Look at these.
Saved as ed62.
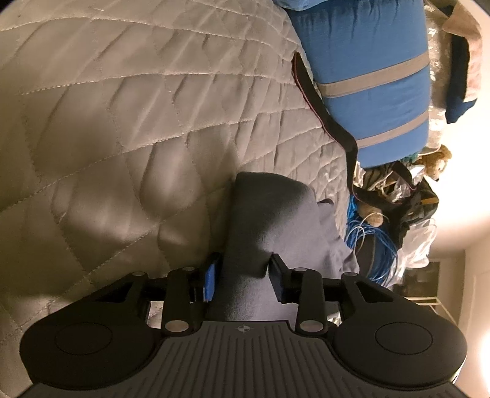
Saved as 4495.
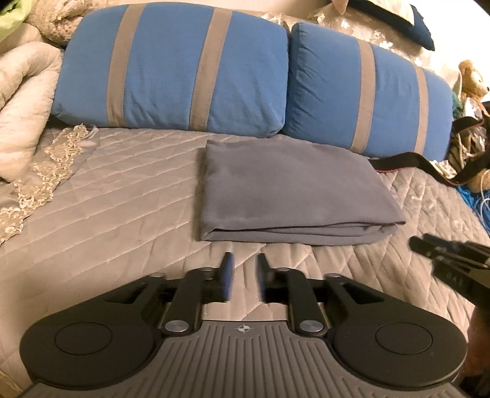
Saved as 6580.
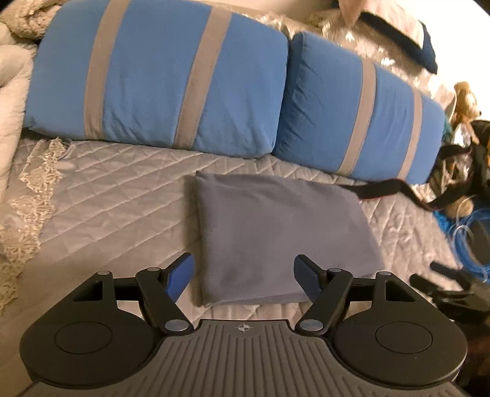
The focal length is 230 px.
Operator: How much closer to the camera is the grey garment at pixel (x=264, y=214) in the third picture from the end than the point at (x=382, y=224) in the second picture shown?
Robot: 0.140 m.
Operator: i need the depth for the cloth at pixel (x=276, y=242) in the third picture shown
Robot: 0.314 m.
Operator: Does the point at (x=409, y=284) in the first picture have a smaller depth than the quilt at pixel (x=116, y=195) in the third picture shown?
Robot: No.
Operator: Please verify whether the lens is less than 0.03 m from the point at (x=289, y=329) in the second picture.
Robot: No.
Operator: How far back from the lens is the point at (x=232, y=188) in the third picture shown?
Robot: 0.371 m.
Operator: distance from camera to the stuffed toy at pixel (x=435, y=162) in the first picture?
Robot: 0.829 m.
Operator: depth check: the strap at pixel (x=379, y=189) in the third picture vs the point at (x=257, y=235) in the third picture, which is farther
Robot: The strap at pixel (x=379, y=189) in the third picture.
